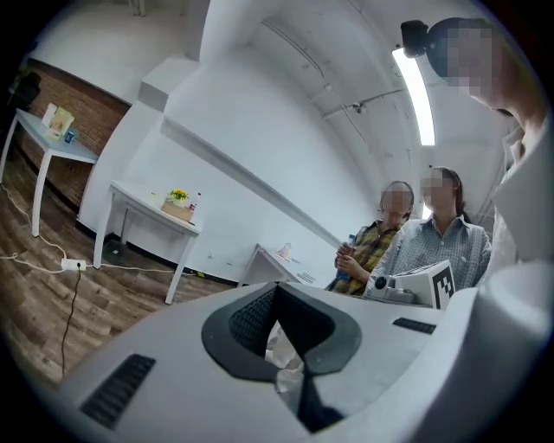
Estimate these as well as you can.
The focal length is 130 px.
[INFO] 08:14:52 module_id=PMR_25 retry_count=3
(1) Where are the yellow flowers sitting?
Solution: The yellow flowers are in a small box on a white table against the wall.
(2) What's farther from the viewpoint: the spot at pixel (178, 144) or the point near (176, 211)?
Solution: the spot at pixel (178, 144)
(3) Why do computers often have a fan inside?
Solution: A fan moves air through the computer to carry heat away from parts like the processor.
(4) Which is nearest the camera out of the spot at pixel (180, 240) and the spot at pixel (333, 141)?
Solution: the spot at pixel (180, 240)
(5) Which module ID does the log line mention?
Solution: PMR_25
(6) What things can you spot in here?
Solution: I can see a dark gripper, white tables, yellow flowers, a power strip with cables, a ceiling light, a black-and-white marker and some people.
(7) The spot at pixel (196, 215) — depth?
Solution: 1.29 m
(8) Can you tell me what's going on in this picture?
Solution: A tilted wide-angle view shows a gripper in front of a white room with tables along the wall and a few people gathered on the right.
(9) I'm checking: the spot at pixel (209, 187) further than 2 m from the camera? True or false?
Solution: false
